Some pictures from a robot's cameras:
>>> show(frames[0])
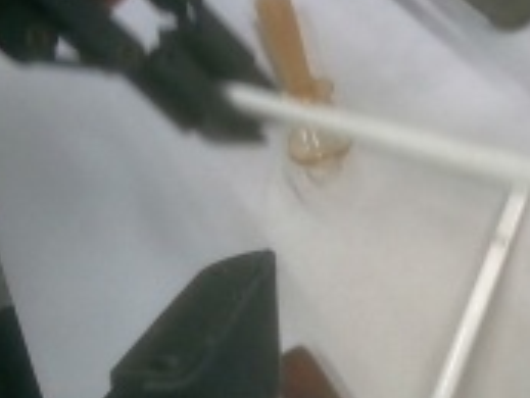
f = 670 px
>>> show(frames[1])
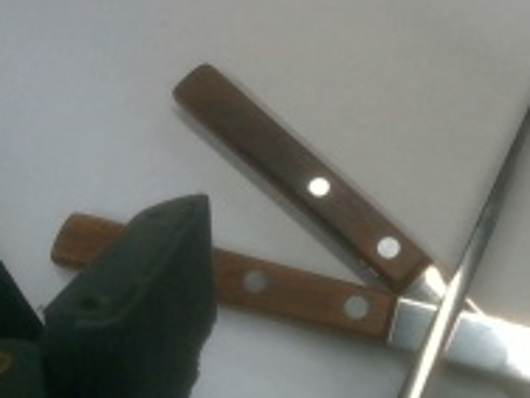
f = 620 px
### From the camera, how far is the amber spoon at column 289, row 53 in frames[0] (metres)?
0.318 m.

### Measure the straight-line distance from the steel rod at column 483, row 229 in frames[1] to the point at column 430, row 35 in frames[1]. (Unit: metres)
0.073 m.

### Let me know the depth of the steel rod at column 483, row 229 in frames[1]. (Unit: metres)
0.166 m.

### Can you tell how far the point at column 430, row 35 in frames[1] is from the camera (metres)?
0.200 m.

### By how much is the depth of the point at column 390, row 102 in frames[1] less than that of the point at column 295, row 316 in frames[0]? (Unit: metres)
0.050 m.

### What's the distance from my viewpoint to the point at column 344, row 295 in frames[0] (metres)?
0.241 m.

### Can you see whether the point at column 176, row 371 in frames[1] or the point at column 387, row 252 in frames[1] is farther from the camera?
The point at column 387, row 252 in frames[1].

